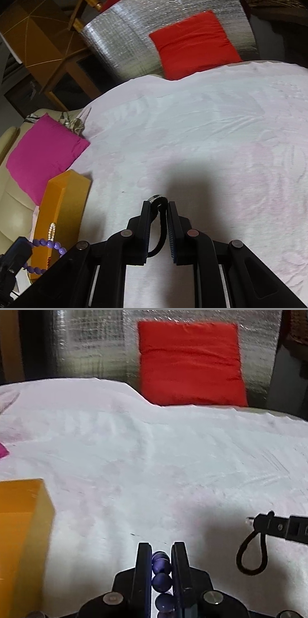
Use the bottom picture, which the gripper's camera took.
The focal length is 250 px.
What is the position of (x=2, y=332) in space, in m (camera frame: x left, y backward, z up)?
(0.553, -0.710, 0.497)

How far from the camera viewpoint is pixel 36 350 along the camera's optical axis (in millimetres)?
903

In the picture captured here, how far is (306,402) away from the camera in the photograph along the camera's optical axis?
1.086m

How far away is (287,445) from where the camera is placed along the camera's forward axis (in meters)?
0.543

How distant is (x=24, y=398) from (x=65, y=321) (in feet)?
1.638

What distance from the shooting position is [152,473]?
1.406 feet

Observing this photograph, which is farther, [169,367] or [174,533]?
[169,367]

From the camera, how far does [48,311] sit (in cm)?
85.4

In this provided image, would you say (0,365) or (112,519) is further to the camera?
(0,365)

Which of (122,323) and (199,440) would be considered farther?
(122,323)

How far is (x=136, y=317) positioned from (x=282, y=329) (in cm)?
62.9

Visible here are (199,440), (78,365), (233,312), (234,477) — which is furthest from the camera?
(78,365)

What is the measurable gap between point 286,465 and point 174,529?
291 millimetres

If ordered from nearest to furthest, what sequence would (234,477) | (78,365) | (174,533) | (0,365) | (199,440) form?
(174,533) → (234,477) → (199,440) → (0,365) → (78,365)

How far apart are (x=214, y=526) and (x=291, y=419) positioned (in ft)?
1.843

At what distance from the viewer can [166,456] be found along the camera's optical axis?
477mm

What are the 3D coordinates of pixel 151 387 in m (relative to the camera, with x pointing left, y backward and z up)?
(0.009, -0.838, 0.264)

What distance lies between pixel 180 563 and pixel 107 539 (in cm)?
23.0

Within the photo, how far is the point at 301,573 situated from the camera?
25.5 cm

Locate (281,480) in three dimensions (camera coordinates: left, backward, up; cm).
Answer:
(-23.2, -41.5, -2.7)

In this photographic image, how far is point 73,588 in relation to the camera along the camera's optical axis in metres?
0.244

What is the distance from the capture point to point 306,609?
0.212 meters

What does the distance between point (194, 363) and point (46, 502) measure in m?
0.749
